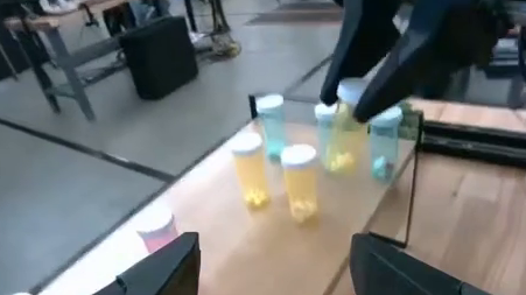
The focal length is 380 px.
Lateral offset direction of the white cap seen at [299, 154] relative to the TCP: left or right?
right
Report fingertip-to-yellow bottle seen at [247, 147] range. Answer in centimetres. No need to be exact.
20 centimeters
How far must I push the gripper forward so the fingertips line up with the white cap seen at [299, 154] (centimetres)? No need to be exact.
18 centimeters
